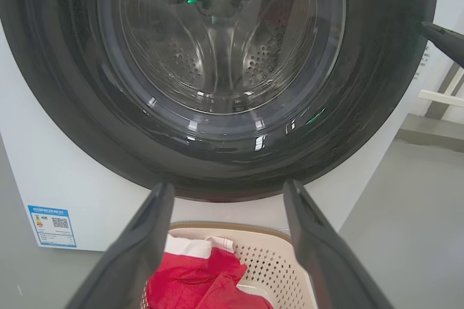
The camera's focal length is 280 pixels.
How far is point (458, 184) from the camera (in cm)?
116.3
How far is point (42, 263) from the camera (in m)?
0.538
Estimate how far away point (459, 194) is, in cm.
109.2
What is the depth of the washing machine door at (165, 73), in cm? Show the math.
Actual size ≈ 48.5 cm
Opposite edges: (21, 73), (416, 73)
Apparent size = 416 - 21 = 395 px
Depth = focal length × actual size / apparent size = 280 × 48.5 / 395 = 34.4 cm
